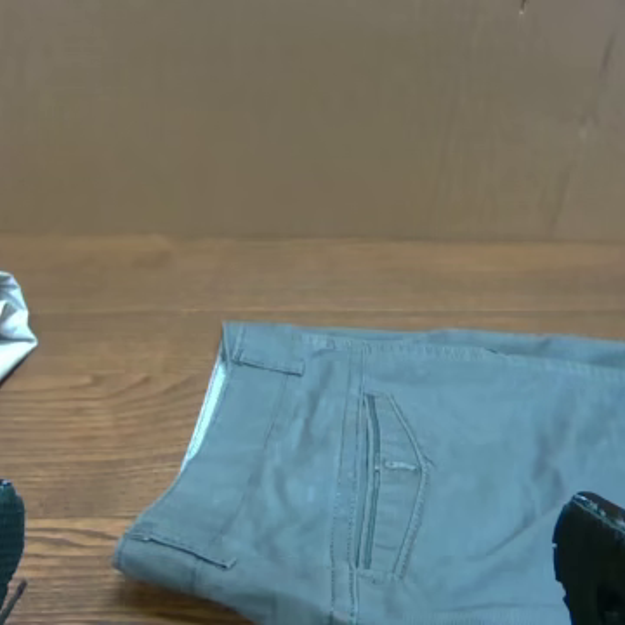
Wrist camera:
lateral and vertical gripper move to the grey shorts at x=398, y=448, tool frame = right: 2.5 inches and down: 6.0 inches
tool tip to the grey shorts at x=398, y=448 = 10.3 inches
